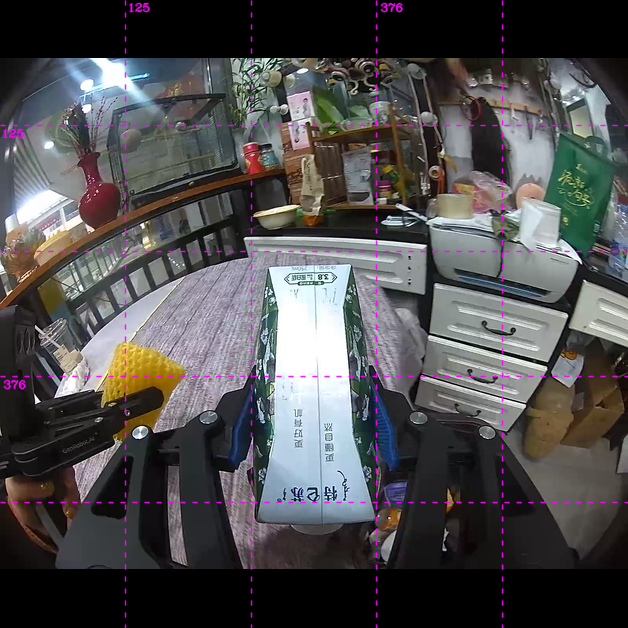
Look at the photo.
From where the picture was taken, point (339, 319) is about one hundred eight millimetres away.
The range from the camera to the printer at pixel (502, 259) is four hundred sixteen millimetres.
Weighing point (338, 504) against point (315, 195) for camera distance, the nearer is point (338, 504).
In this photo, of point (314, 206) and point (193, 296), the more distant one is point (314, 206).
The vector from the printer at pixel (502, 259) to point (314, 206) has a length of six hundred eight millimetres.
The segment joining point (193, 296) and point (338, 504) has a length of five hundred ninety-eight millimetres.
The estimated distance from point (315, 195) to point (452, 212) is four hundred fifty-three millimetres.
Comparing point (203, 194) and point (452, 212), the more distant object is point (203, 194).
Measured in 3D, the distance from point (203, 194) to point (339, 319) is one thousand fifty-seven millimetres.
